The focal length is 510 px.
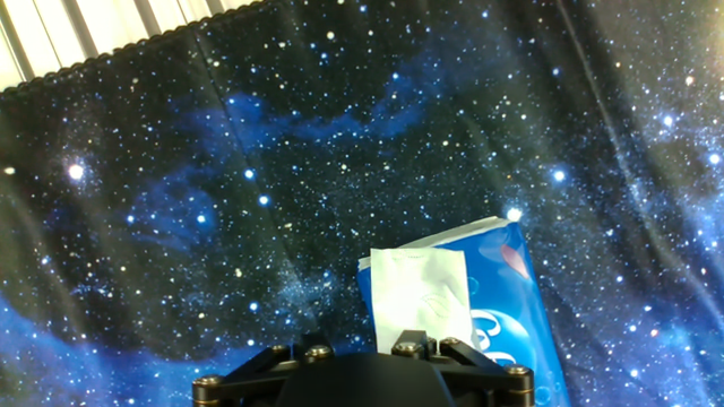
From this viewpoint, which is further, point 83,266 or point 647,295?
point 647,295

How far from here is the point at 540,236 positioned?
326 mm

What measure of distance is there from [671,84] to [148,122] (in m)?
0.328

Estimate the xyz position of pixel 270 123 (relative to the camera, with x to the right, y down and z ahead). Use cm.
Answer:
(-5.8, -5.3, 31.3)

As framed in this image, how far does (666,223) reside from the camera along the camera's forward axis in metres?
0.330

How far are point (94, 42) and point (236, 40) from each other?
0.275ft

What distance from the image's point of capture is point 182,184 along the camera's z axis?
0.311 metres

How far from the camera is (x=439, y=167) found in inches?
12.64

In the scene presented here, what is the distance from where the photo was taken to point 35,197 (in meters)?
0.306

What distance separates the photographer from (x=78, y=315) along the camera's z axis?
310 millimetres

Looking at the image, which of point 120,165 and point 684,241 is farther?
point 684,241

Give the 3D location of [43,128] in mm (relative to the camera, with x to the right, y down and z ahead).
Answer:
(-192, -49, 305)

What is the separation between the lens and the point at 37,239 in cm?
30.7

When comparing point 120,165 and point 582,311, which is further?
point 582,311

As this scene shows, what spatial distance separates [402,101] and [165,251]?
17.2 cm

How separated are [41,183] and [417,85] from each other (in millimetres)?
235

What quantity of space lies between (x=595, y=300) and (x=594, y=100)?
0.418ft

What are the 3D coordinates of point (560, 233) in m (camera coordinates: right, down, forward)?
(0.124, 0.014, 0.327)

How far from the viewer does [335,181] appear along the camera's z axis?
31.7 centimetres

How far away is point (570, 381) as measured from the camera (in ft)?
1.084

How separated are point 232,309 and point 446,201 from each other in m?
0.149
